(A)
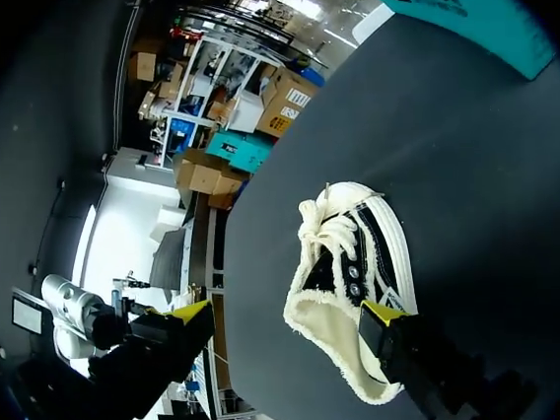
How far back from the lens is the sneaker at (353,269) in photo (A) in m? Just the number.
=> 0.16
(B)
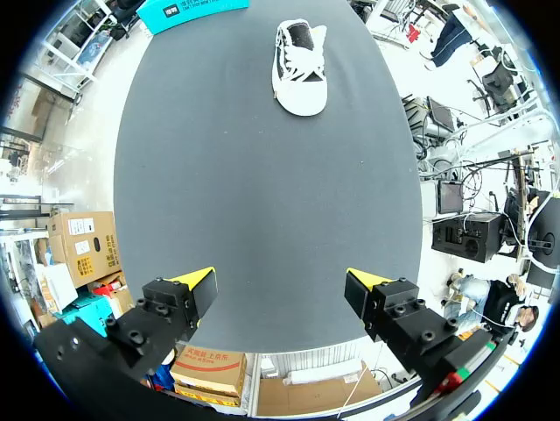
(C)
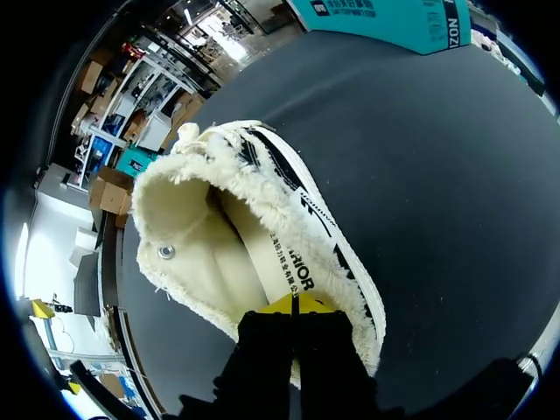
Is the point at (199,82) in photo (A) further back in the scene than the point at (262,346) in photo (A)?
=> Yes.
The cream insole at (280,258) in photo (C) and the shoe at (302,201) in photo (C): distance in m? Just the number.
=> 0.04
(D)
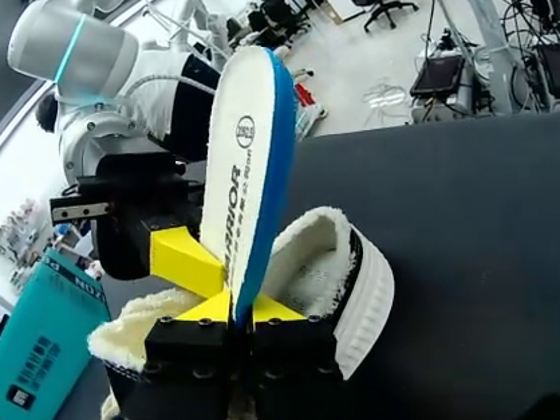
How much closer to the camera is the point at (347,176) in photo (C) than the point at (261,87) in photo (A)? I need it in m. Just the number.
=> 1.90
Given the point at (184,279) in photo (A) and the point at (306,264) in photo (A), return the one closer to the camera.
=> point at (306,264) in photo (A)
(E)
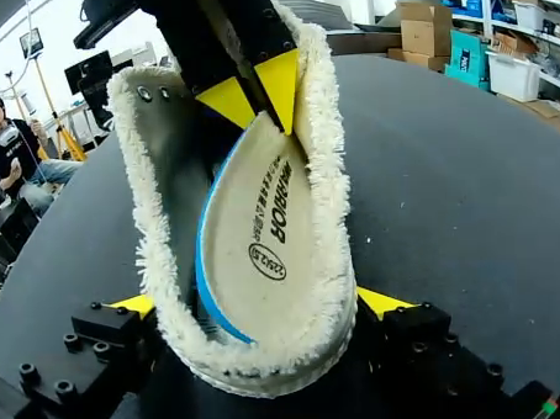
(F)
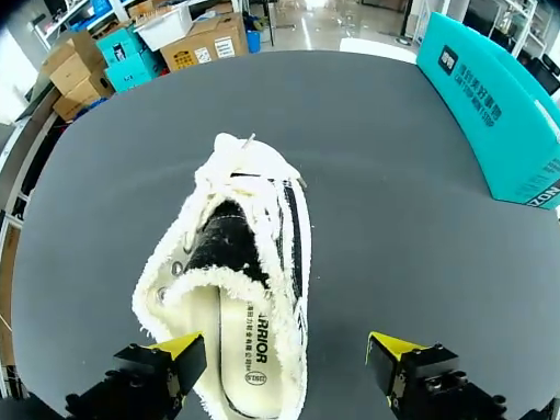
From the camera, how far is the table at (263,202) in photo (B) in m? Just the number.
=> 0.31
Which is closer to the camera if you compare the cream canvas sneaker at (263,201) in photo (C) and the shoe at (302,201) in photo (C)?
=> cream canvas sneaker
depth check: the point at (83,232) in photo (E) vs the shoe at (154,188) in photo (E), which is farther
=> point at (83,232) in photo (E)
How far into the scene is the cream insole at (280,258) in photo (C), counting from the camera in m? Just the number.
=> 0.11
